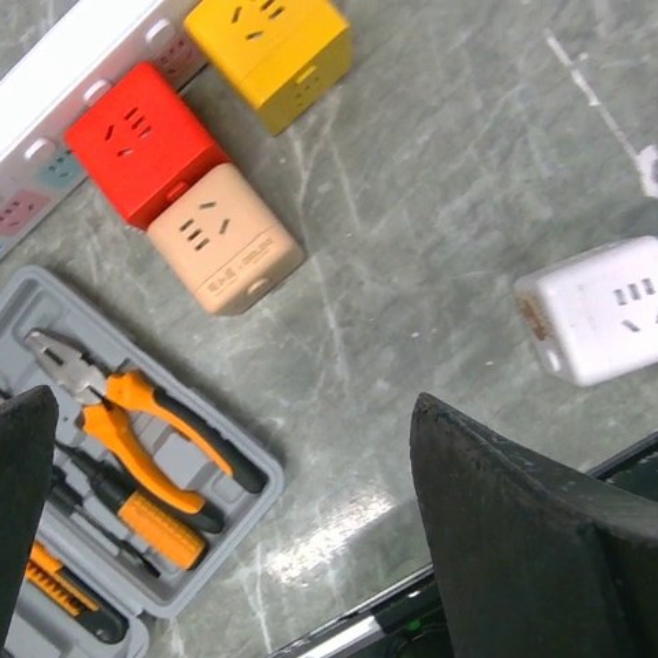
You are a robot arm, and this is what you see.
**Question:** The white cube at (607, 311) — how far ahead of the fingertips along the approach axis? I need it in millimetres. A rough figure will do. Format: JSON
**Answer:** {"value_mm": 99}

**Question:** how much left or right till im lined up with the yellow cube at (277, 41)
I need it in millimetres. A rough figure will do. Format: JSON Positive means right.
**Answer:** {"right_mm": 14}

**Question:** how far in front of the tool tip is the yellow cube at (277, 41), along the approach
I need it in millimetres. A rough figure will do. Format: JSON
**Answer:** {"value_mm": 205}

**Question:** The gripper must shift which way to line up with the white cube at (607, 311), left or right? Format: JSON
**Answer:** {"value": "right"}

